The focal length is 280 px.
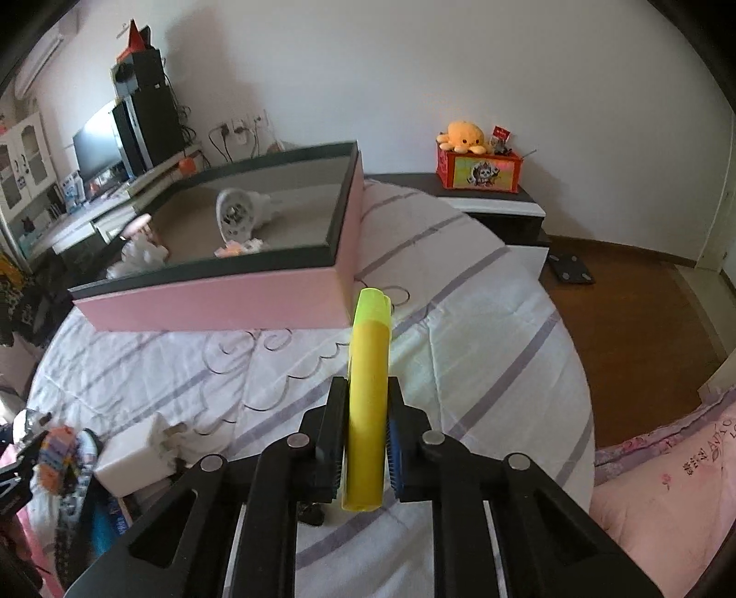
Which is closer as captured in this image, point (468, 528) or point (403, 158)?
point (468, 528)

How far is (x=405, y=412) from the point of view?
0.09m

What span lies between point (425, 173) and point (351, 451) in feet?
4.20

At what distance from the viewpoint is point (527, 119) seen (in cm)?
88.2

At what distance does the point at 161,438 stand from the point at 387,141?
1.26 meters

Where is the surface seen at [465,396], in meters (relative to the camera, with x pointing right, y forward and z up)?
(0.052, 0.133, -0.041)

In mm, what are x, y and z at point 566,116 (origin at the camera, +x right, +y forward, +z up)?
(962, 812, 933)

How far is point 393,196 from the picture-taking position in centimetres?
28.7

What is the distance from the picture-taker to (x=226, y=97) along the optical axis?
34.28 inches

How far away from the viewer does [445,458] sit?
0.07 meters

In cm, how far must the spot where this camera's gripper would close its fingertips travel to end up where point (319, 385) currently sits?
3.0

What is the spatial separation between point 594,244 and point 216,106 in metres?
2.19

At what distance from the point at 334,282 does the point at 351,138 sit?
1.17 metres

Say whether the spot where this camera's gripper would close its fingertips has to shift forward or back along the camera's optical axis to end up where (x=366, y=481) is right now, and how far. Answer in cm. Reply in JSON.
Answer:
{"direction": "back", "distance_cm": 5.1}

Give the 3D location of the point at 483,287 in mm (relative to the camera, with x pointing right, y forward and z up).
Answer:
(84, 183, 19)

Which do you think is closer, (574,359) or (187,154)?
(574,359)

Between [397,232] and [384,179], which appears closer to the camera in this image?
[397,232]

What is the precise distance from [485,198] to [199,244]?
3.254ft

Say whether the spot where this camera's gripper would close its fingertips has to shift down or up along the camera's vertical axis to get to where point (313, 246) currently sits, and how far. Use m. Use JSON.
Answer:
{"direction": "up", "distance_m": 0.071}

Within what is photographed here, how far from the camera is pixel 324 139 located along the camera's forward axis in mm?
1054

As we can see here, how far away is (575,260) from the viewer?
4.048 feet

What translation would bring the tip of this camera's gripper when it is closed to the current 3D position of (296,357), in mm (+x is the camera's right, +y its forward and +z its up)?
(-40, 33, 12)

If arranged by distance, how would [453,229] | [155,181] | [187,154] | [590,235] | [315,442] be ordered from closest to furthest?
[315,442] < [453,229] < [155,181] < [187,154] < [590,235]

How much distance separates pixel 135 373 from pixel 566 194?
1712mm

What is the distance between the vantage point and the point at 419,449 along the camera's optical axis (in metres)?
0.07

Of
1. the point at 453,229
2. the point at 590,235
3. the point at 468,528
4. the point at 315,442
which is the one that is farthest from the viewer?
the point at 590,235

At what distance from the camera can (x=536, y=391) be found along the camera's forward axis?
127 millimetres
